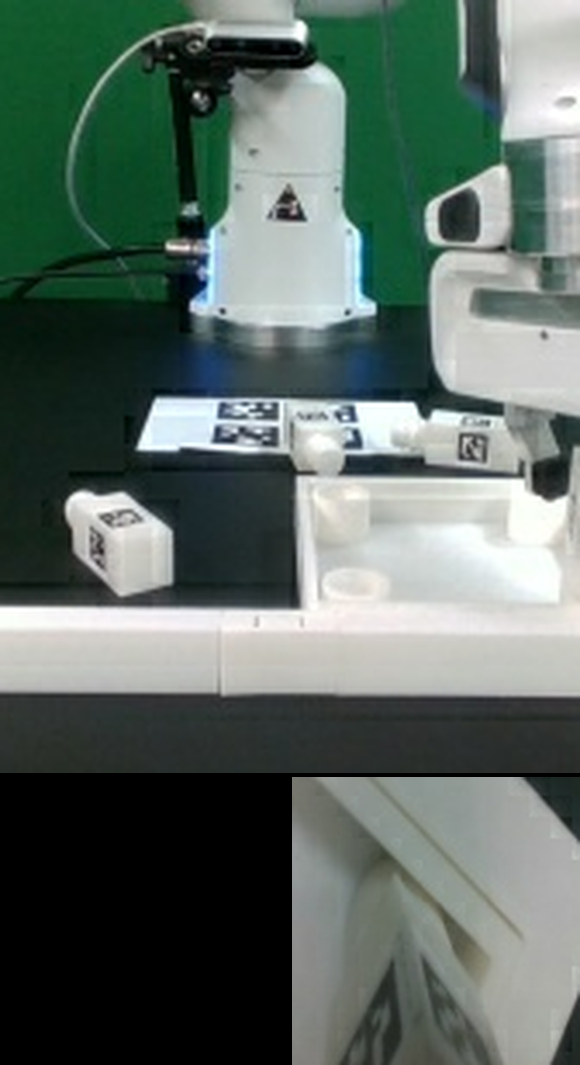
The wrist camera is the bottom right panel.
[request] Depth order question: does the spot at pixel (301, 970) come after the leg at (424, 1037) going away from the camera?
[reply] Yes.
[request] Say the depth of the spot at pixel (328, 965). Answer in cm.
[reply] 14.2 cm.
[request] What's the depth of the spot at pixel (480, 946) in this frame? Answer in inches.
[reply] 4.8 in.
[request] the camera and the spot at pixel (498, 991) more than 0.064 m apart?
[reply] Yes.
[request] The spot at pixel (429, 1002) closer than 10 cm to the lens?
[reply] Yes.
